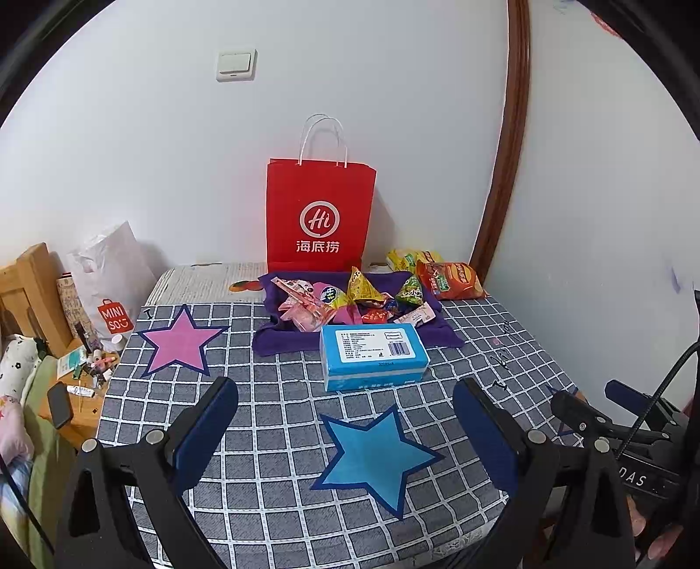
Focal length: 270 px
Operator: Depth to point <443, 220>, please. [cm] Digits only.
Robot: 77.2
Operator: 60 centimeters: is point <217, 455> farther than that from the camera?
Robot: No
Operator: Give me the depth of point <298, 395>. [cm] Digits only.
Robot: 37.1
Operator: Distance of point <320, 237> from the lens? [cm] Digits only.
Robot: 57.8
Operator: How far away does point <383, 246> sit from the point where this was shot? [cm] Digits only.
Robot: 77.2
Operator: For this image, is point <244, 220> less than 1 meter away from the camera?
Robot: Yes
